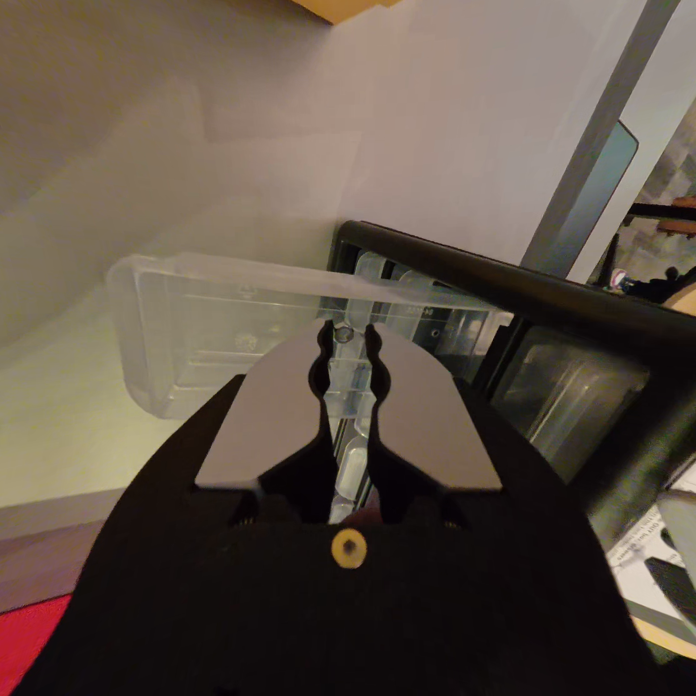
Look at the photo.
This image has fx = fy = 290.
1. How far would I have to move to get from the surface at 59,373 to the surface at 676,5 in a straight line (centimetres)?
Roughly 60.7 cm.
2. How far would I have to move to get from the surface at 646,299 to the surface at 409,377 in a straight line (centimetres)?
Roughly 239.8 cm.
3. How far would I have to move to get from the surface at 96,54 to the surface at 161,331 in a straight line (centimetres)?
Roughly 13.8 cm.
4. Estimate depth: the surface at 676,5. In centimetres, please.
Roughly 27.6 cm.
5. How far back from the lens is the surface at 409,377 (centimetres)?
Roughly 9.3 cm.
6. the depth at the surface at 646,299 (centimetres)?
Roughly 171.9 cm.
